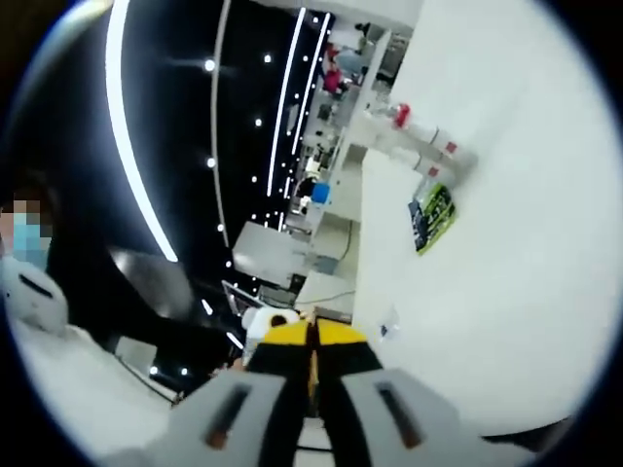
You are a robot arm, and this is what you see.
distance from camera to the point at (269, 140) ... 182.3 in
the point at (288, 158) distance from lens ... 202.0 in
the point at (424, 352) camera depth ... 8.4 in
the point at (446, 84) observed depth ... 11.6 in
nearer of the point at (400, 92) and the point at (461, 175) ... the point at (461, 175)
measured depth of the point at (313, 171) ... 196.8 in
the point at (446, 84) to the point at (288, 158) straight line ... 203.7 in
